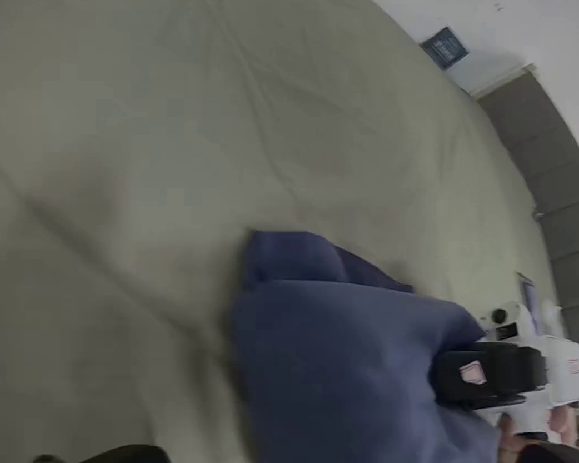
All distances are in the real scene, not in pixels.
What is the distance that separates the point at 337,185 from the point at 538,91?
1341 mm

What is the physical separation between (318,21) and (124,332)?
373mm

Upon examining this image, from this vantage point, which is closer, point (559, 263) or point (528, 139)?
point (559, 263)

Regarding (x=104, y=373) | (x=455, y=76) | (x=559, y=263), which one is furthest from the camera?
(x=455, y=76)

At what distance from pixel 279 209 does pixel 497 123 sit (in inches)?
50.60

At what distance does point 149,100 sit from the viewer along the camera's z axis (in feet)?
0.48

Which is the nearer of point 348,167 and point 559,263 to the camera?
point 348,167

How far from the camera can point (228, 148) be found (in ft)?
0.56

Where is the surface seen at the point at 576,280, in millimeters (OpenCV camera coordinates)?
(888, 110, 698)

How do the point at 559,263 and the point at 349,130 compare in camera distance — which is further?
the point at 559,263

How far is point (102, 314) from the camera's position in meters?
0.10

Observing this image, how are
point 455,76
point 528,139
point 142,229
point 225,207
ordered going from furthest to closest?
point 455,76 → point 528,139 → point 225,207 → point 142,229

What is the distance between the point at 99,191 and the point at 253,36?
179 mm

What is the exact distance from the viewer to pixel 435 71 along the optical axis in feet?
2.62

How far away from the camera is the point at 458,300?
31.0 centimetres

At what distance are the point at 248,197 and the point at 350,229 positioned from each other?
0.273ft

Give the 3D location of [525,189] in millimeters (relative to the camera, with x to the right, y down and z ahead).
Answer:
(817, -189, 909)

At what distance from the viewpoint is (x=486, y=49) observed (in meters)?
1.01

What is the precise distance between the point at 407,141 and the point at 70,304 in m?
0.38

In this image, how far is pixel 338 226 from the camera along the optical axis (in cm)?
20.9

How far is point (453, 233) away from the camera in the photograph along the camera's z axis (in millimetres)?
376

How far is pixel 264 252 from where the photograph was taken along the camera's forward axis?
15.6 cm

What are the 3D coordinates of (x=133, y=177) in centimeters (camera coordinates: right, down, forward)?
(-6.8, -2.6, 12.9)
